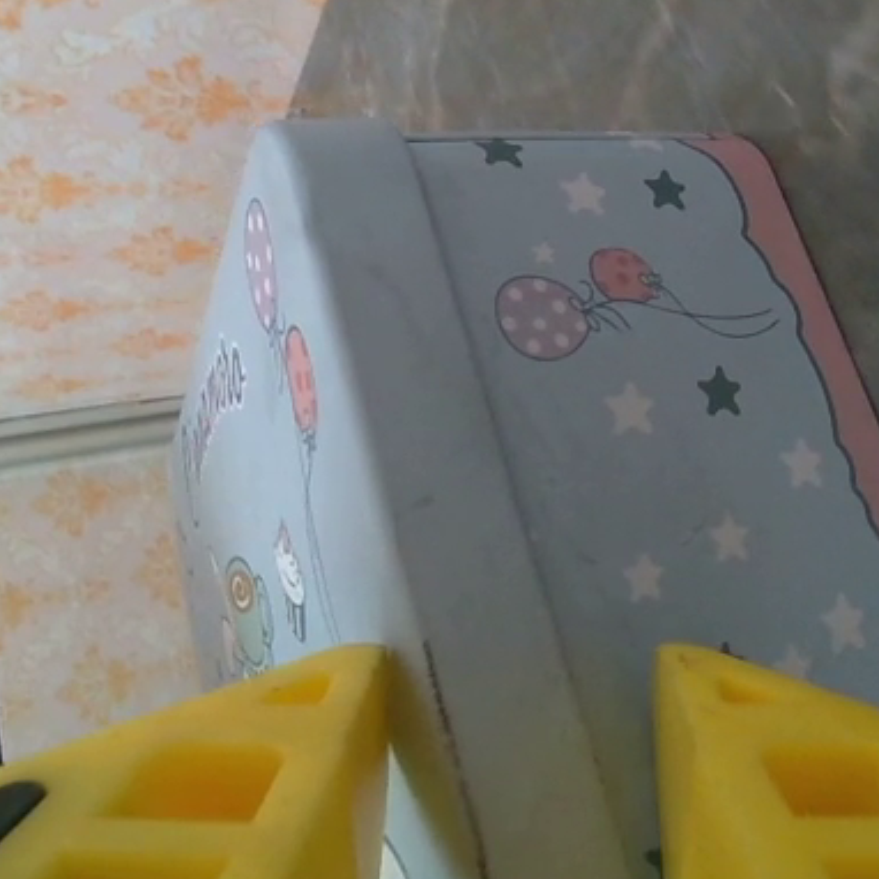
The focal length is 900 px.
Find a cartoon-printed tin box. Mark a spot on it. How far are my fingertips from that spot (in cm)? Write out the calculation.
Where the fingertips would meet: at (526, 687), depth ≈ 9.3 cm
Cartoon-printed tin box: at (530, 424), depth ≈ 10.1 cm
Ahead = object depth - fingertip depth = 10.1 - 9.3 = 0.8 cm
Right of the fingertips ≈ 0.1 cm
Down from the fingertips ≈ -2.7 cm
Distance = sqrt(ahead^2 + right^2 + down^2) = sqrt(0.8^2 + 0.1^2 + (-2.7)^2) = 2.8 cm
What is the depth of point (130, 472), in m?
0.727
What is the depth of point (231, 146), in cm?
40.9
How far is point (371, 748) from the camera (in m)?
0.079
